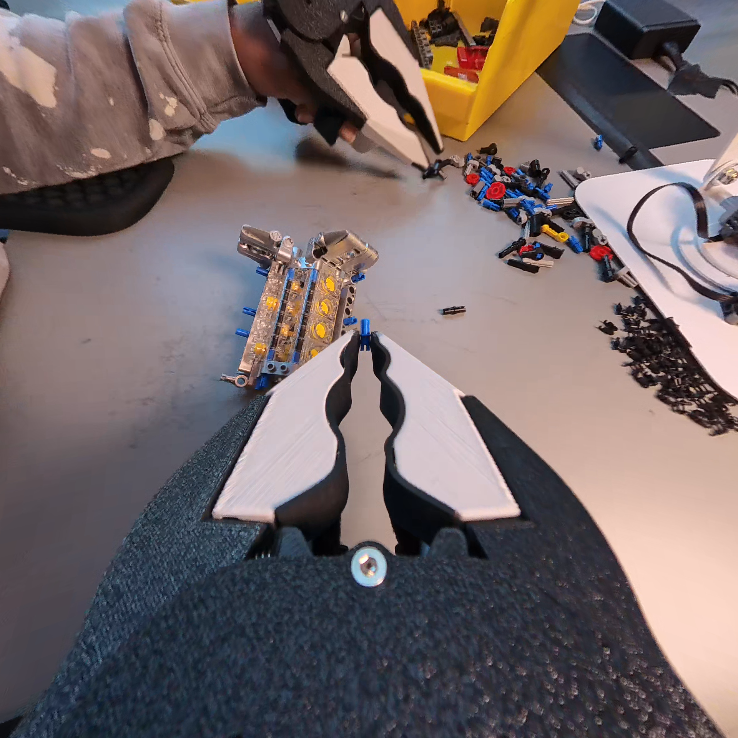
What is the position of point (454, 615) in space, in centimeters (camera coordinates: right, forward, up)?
(1.3, 4.6, -3.7)

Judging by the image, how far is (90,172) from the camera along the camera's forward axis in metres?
0.276

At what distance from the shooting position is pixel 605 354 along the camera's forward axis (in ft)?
0.690

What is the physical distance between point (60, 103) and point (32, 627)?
357 mm

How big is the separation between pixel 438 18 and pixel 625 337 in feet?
1.719

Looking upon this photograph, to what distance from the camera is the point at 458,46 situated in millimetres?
383

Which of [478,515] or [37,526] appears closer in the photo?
[478,515]

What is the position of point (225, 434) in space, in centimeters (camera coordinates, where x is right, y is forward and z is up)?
(-3.8, 8.3, -1.8)

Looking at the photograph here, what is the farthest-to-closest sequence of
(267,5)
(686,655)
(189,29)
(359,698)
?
1. (189,29)
2. (267,5)
3. (686,655)
4. (359,698)

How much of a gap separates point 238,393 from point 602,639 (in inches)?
8.02

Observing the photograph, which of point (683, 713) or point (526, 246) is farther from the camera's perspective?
point (526, 246)

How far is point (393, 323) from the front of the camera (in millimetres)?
228

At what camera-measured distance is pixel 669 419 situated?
19.0 cm

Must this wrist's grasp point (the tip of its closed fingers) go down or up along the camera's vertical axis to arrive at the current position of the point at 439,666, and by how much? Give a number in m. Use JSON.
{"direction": "down", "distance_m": 0.054}

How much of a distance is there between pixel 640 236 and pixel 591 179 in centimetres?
7.5

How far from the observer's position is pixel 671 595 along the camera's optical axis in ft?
0.499

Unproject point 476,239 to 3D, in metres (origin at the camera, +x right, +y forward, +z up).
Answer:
(0.091, 0.262, 0.109)

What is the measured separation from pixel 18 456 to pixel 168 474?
9.9cm

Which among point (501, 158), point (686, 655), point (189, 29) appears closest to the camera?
point (686, 655)

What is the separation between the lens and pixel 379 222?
27.5 cm

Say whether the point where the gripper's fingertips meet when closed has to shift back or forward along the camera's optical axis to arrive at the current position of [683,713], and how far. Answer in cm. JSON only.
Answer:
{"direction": "back", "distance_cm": 11.2}

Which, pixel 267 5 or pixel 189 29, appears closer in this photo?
pixel 267 5

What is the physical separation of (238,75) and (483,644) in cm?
37.1

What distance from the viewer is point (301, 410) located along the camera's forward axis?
0.298ft

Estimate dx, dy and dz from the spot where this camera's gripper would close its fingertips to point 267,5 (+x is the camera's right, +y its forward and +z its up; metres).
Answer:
(-0.067, 0.051, 0.225)

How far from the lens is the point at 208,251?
10.42 inches

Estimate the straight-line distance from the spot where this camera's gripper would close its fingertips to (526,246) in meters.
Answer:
0.184
